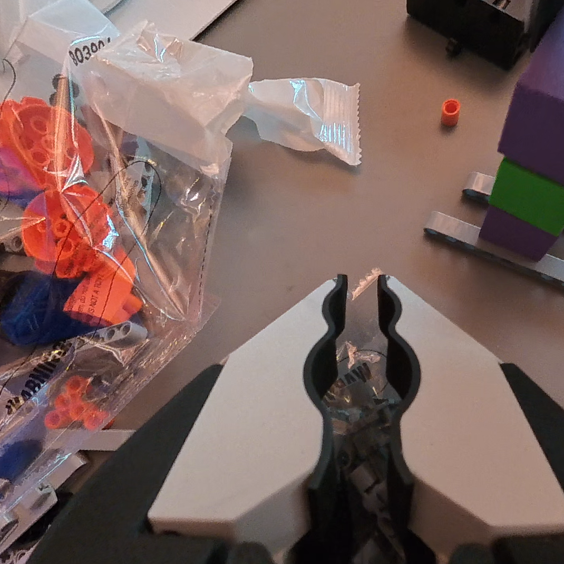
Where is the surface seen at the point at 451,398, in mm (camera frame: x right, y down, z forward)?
(34, 23, 78)

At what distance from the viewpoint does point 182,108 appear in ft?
0.556

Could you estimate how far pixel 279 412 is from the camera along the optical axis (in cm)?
8.2

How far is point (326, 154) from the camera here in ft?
0.642

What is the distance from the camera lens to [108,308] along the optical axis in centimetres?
18.8

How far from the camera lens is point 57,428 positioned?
0.626 ft

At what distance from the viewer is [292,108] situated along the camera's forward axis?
0.633ft

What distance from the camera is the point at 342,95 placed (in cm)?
19.7

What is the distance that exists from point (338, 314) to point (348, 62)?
13.8 cm

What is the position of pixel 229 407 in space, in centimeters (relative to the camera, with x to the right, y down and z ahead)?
(-1.0, 2.5, 8.5)

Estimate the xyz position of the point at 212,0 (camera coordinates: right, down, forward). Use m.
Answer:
(-0.030, -0.135, 0.234)

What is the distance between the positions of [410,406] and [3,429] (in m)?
0.167

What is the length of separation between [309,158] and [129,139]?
7.2 cm

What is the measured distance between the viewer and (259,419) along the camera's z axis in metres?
0.081

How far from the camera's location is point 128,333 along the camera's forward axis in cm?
18.2
